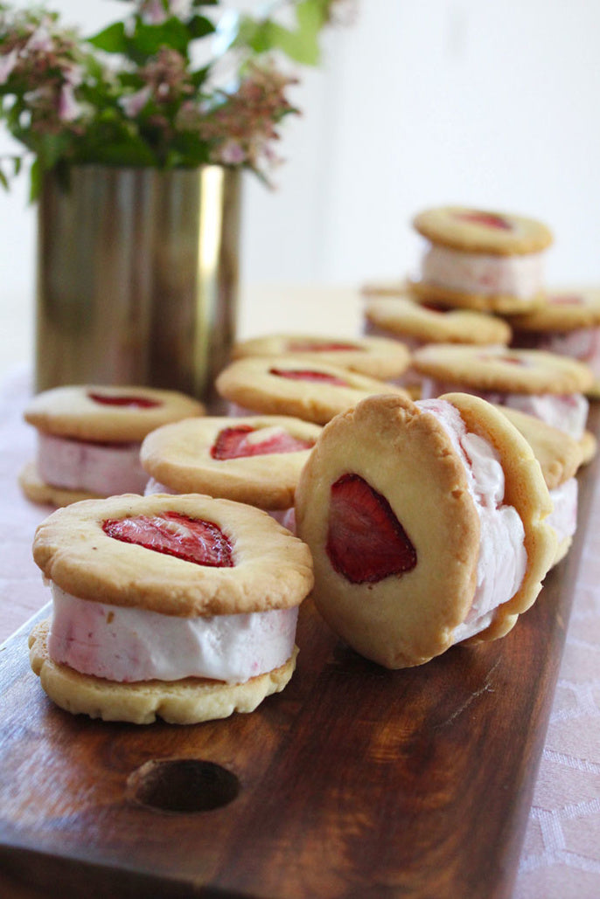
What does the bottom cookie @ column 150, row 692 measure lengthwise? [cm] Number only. 6.1
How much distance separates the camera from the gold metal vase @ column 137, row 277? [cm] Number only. 70.9
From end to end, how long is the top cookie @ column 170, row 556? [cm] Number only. 7.2
